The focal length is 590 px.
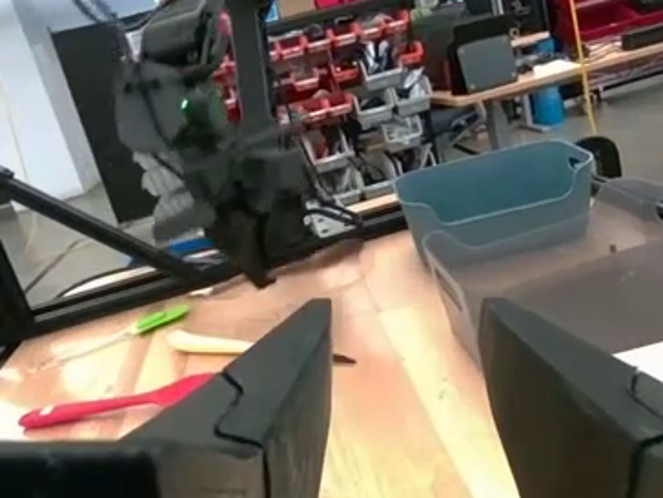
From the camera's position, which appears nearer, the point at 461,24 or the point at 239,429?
the point at 239,429

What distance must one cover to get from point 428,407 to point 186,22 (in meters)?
0.400

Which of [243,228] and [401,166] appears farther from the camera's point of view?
[401,166]

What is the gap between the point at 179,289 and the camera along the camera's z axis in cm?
74.9

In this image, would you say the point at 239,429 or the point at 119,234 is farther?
the point at 119,234

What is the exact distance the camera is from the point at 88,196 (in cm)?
488.0

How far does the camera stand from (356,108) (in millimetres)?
2295

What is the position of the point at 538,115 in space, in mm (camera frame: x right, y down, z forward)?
(1563, -1005, 4364)

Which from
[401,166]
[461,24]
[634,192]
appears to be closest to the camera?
[634,192]

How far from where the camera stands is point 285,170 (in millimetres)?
577

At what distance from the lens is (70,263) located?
12.159ft

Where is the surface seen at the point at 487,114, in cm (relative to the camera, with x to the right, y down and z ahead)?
(67.7, -58.6, 251.8)

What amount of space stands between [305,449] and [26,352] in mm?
731

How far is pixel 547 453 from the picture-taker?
79 mm

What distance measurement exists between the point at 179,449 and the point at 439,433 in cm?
37.3

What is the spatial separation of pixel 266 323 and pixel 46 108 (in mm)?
4890

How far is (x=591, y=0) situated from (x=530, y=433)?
522.9cm

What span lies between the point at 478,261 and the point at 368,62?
181.5cm

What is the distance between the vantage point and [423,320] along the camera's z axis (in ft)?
1.746

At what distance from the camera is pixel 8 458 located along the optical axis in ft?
0.118

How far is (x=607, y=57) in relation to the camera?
229.7 centimetres

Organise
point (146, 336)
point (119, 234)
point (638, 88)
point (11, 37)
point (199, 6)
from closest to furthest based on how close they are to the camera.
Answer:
point (199, 6) → point (146, 336) → point (119, 234) → point (11, 37) → point (638, 88)

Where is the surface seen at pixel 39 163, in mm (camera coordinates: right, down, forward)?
(-2406, -708, 4875)
